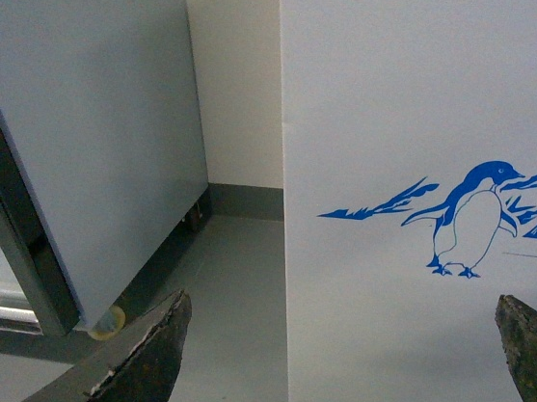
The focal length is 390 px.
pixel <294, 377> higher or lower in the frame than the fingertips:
lower
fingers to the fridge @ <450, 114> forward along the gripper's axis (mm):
247
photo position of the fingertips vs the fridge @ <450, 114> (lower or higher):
lower
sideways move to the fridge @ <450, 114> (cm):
right: 11
